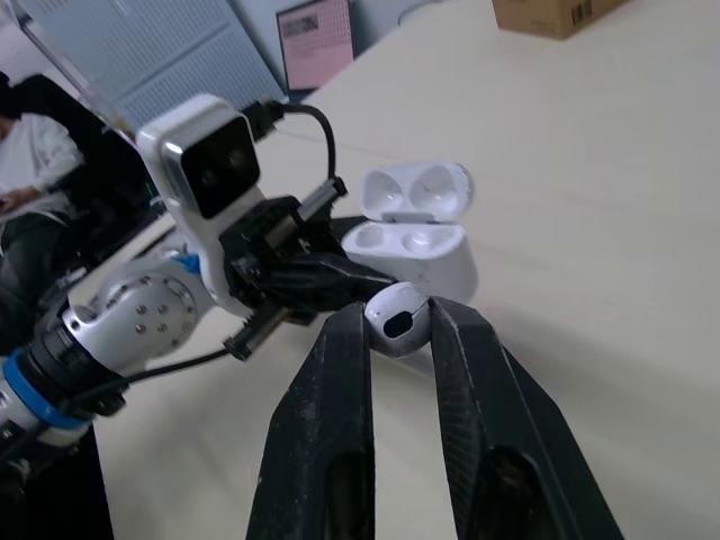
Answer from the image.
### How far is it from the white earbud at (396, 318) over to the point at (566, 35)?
~52.9 cm

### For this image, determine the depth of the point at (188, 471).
~30.4 cm

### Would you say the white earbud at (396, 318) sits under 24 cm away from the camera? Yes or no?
yes

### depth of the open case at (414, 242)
~14.8 cm

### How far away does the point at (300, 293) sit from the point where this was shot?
~19.0 cm

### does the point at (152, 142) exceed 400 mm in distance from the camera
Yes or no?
no

